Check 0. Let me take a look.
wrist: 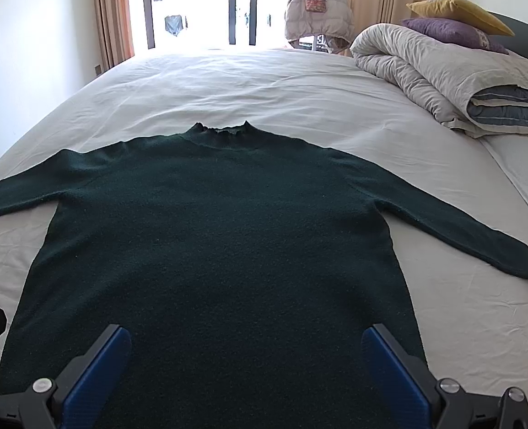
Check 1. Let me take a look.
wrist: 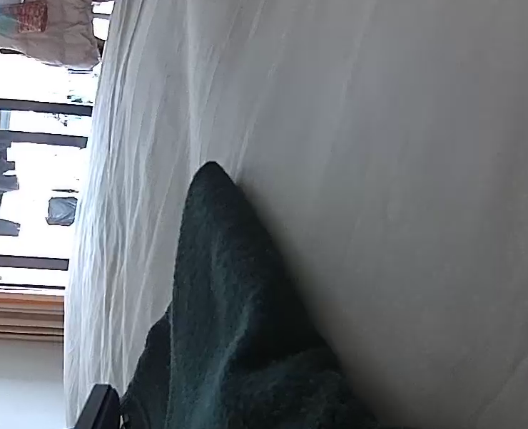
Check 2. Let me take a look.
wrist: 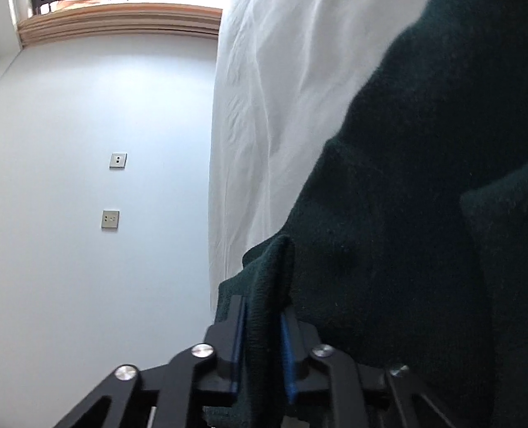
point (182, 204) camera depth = 127 cm
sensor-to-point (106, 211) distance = 112 cm
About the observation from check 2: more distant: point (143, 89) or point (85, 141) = Point (143, 89)
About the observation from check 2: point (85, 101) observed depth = 125 cm
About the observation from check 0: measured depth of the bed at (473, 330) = 29 cm
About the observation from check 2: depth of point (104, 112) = 127 cm
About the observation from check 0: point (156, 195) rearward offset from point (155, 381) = 19 cm
